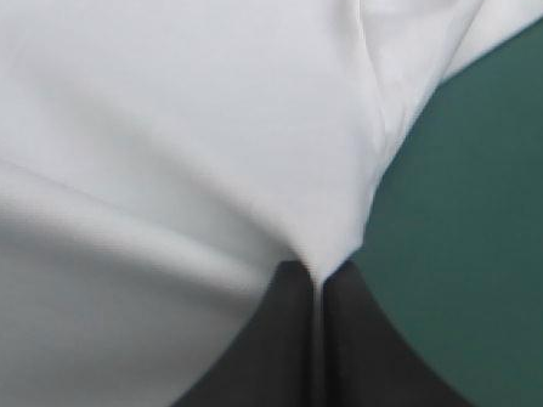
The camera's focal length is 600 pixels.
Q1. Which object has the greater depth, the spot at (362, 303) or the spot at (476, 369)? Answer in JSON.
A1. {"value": "spot at (476, 369)"}

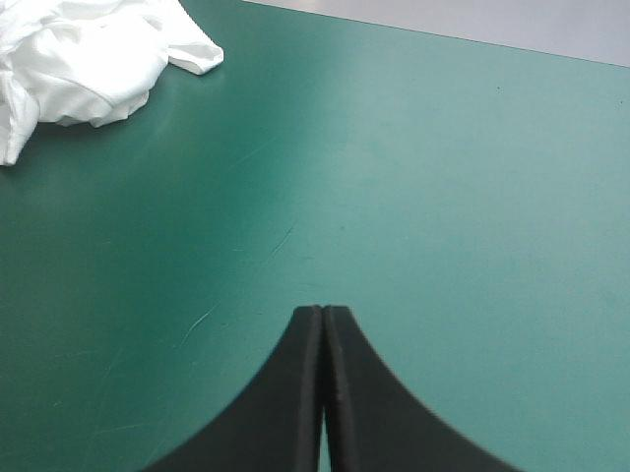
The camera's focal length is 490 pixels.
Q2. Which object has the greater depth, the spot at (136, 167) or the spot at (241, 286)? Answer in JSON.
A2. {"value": "spot at (136, 167)"}

